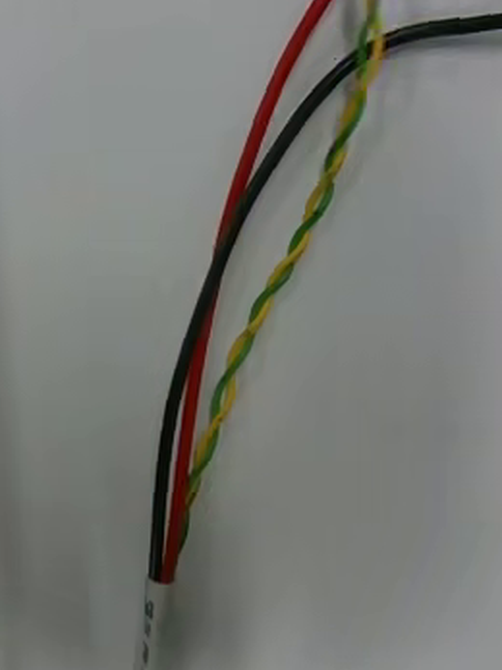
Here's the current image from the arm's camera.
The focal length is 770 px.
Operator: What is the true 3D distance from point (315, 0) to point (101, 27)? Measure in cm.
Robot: 2.8
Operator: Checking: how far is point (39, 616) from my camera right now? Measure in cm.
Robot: 11.5
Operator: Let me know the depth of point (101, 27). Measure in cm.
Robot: 10.4
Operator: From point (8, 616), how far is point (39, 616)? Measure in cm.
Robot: 0.5
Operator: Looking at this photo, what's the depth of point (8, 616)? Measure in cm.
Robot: 11.5
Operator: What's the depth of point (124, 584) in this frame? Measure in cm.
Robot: 11.4
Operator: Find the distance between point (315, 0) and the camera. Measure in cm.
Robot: 10.3
